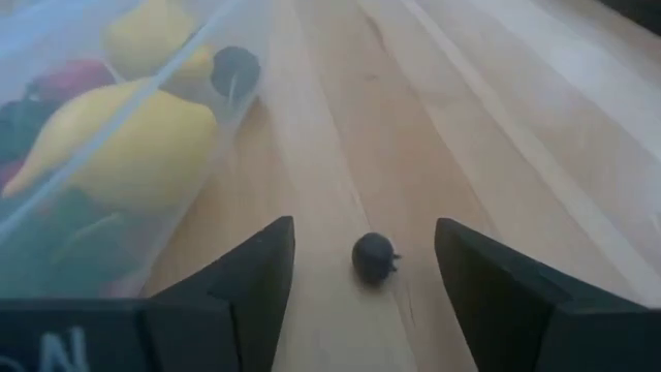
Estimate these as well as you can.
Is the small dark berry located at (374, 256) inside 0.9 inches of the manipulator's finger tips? Yes
